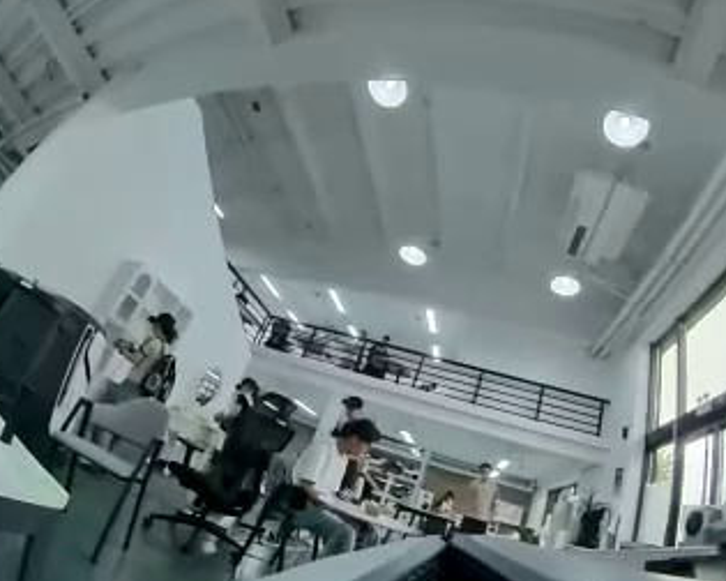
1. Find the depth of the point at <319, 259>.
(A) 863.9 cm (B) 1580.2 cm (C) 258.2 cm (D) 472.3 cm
A
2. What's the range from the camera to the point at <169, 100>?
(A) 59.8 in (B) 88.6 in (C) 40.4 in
B
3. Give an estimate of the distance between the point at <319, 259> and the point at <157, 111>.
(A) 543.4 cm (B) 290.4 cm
A
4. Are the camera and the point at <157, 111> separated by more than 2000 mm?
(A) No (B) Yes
B
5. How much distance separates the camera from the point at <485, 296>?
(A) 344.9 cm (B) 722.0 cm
B
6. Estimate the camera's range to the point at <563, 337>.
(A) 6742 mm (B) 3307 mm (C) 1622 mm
A
